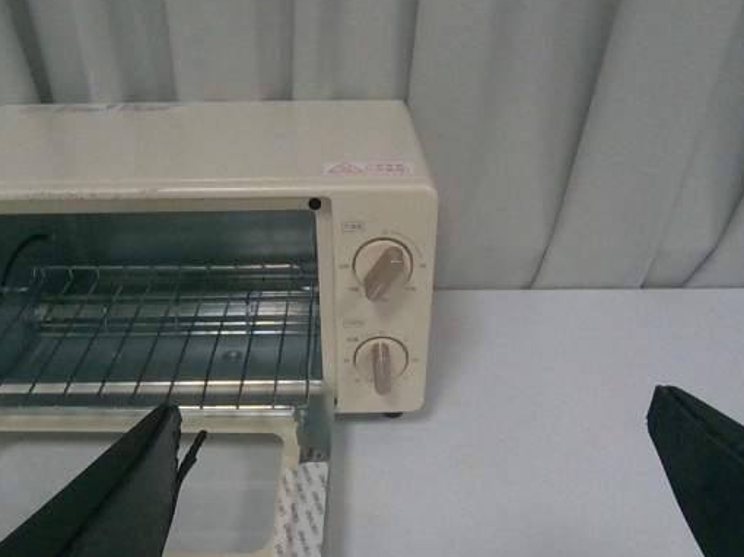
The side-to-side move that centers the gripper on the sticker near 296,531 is 4 centimetres left.
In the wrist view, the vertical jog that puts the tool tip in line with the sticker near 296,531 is 23 centimetres down.
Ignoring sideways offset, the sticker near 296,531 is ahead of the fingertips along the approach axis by 14 centimetres.
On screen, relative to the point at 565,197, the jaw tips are lower.
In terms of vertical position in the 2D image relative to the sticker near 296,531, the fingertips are further up.
